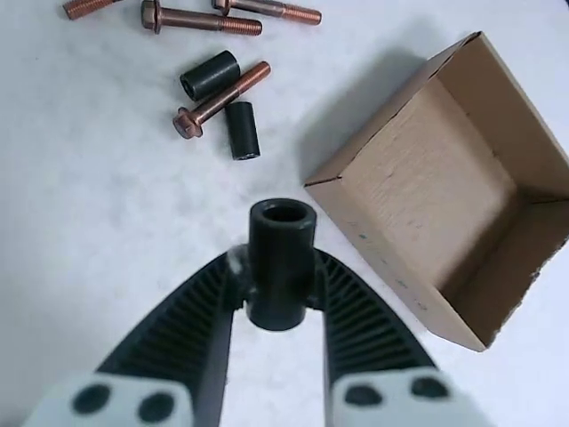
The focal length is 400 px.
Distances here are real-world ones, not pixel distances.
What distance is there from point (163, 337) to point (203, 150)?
6.70 inches

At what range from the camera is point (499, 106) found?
11.24 inches

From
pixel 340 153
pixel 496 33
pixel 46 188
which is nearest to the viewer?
pixel 46 188

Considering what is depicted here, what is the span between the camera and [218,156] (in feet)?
0.823

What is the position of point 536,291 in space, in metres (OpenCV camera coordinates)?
(0.200, 0.064, 0.331)

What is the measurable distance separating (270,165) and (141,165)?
0.078 meters

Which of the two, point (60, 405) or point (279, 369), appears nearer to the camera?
point (60, 405)

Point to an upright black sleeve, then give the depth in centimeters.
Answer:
[282, 240], 11.2 centimeters

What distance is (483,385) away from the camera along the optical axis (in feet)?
0.990

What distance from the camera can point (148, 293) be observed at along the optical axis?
22.9cm

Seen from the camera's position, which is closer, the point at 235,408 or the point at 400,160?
the point at 235,408

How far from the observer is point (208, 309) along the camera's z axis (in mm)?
105

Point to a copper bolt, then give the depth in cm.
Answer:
(222, 96), 24.3 cm

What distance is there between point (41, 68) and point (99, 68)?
0.100 feet

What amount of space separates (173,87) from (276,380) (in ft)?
0.624

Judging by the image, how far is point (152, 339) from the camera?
0.094 m

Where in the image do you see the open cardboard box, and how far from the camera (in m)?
[385, 238], 0.231 m

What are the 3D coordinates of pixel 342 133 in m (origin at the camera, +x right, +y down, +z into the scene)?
(0.035, -0.056, 0.281)

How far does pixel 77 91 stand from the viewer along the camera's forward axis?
23.0 centimetres

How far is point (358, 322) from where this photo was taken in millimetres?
101
